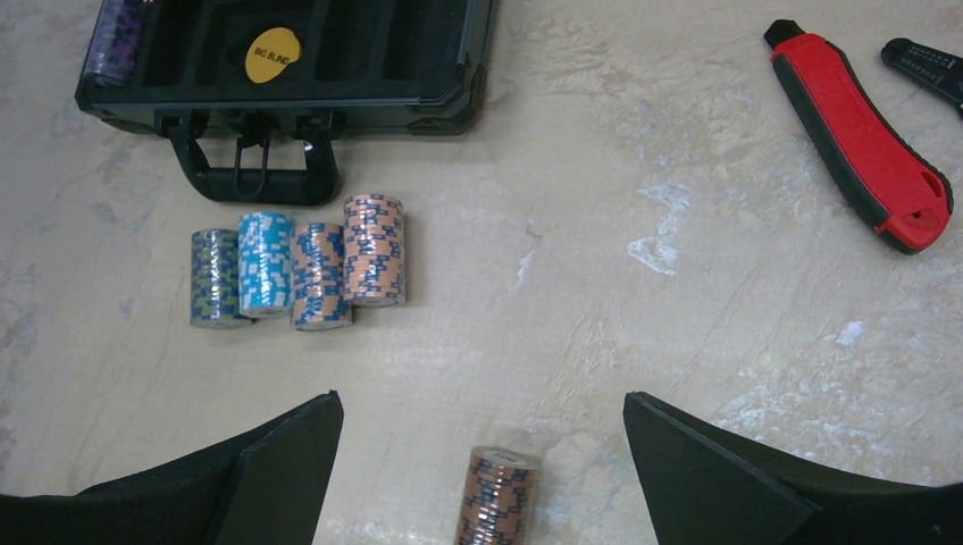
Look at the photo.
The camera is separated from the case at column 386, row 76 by 32.1 cm.
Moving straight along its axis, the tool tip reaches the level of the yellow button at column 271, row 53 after 30.6 cm.
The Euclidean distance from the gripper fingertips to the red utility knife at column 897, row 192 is 25.7 cm.
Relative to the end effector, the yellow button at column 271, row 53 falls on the left.
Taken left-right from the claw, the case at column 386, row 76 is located 6.2 cm left.
